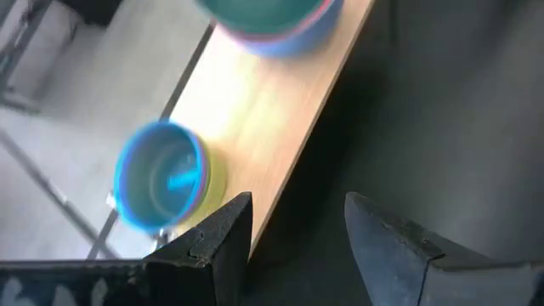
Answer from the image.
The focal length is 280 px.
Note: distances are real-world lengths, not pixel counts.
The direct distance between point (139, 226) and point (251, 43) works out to 212 millimeters.
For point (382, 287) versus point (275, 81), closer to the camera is point (382, 287).
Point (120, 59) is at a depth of 2087 millimeters.
